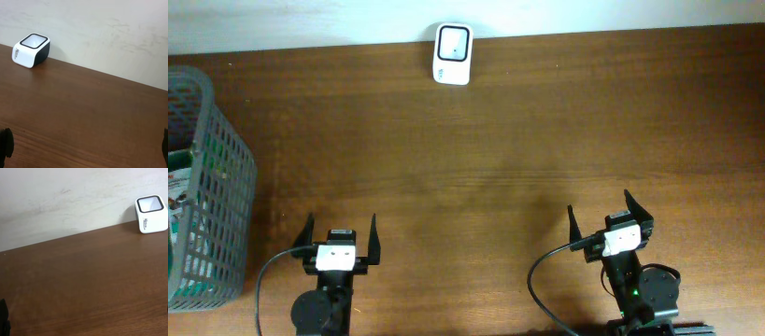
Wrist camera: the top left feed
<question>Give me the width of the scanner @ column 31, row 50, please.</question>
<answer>12.5 centimeters</answer>
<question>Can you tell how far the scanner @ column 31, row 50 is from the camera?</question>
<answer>50.1 centimeters</answer>
